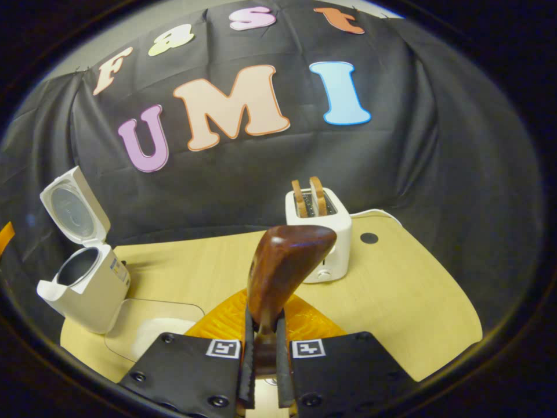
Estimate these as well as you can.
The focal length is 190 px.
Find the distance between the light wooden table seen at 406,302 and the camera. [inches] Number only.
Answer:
10.8
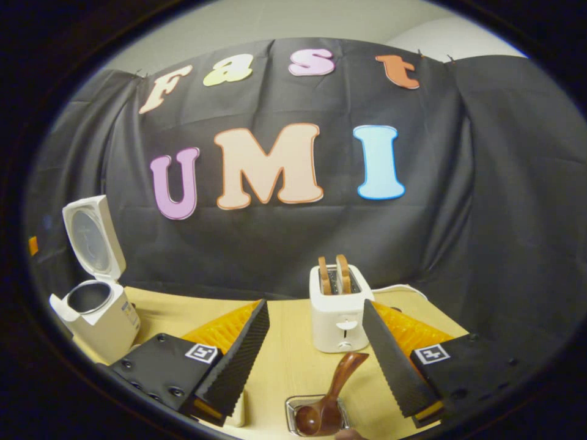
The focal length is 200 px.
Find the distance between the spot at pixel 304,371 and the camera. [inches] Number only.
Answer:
11.2
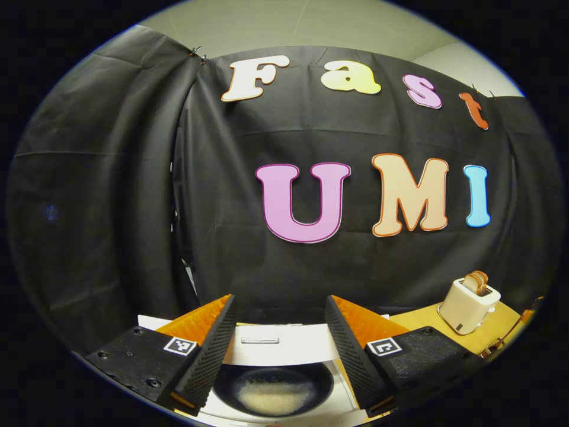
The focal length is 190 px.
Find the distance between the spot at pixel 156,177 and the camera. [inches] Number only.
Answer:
19.7
